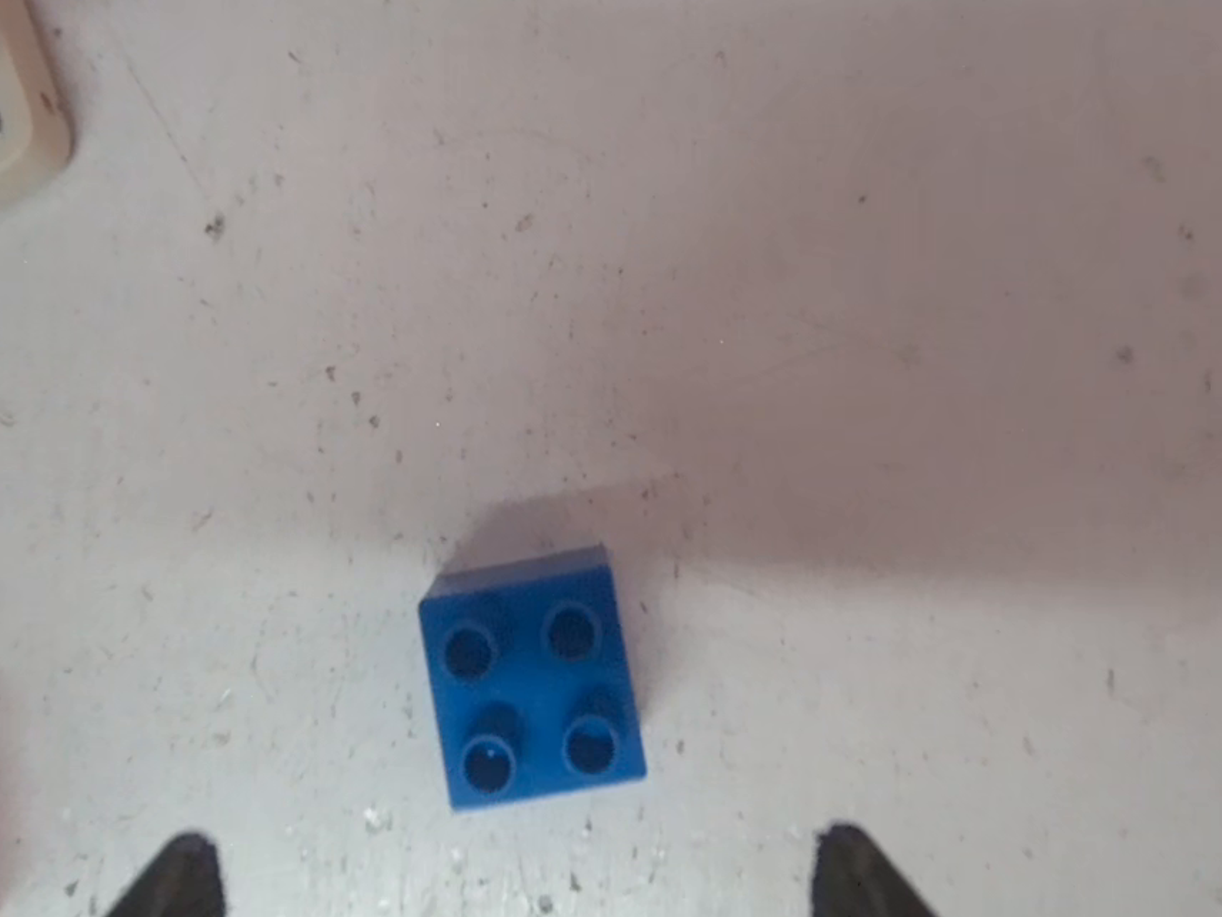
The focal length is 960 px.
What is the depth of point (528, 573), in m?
0.16
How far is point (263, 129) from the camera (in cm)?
18.0
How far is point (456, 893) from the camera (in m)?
0.17
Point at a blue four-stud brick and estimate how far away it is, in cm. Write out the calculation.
Pixel: (533, 677)
Opposite edges: (432, 696), (629, 661)
Apparent span = √((629 - 432)² + (696 - 661)²) = 200 px
Physical span ≈ 3.2 cm
Distance = focal length · physical span / apparent span = 960 · 3.2 / 200 = 15.4 cm
